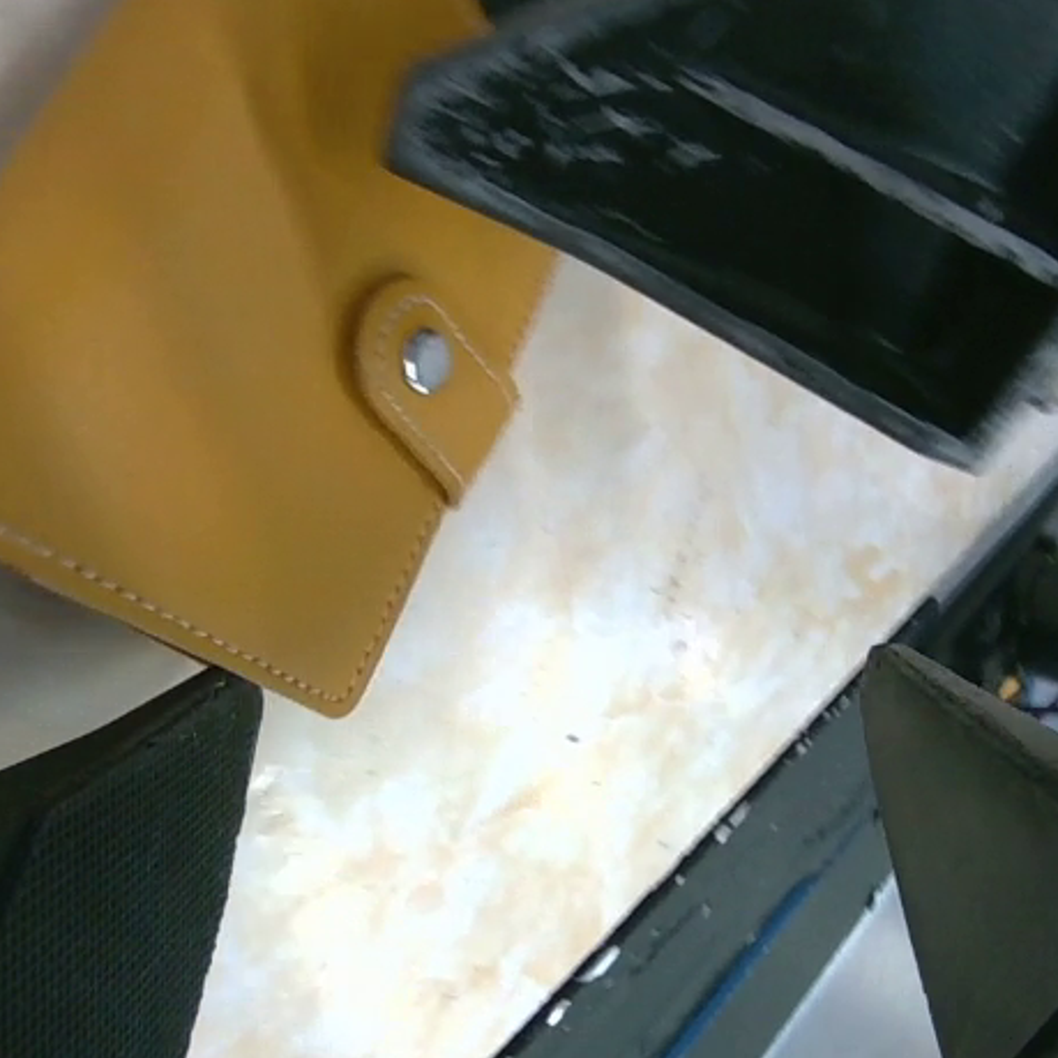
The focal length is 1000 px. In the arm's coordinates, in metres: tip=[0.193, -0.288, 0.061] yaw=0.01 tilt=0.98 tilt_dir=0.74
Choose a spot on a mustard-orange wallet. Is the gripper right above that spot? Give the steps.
Mustard-orange wallet: at (194, 420)
Going straight down, the gripper lands at: (364, 596)
Offset right in the picture ≈ -0.041 m
Offset up in the picture ≈ 0.039 m
Picture right, in the arm's axes = (cos(yaw), sin(yaw)) = (cos(0.01), sin(0.01)) = (1.000, 0.010)
Picture up, in the arm's axes = (-sin(yaw), cos(yaw)) = (-0.010, 1.000)
Move = offset right · picture right + offset up · picture up = -0.041 · (1.000, 0.010) + 0.039 · (-0.010, 1.000) = (-0.041, 0.039) m
Goal = tip + move = (0.193, -0.288) + (-0.041, 0.039) = (0.152, -0.249) m
Distance to move = √((-0.041)² + 0.039²) = 0.057 m
Lined up (within 0.02 m)? 0.057 ≥ 0.02, so no
